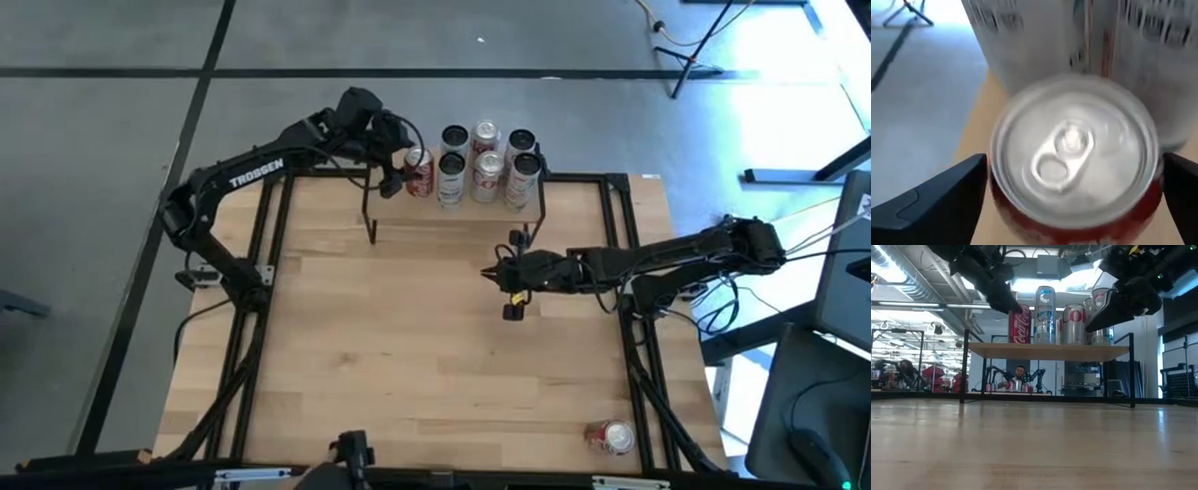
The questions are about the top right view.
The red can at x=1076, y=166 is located 1.0 inches from the end effector's fingertips.
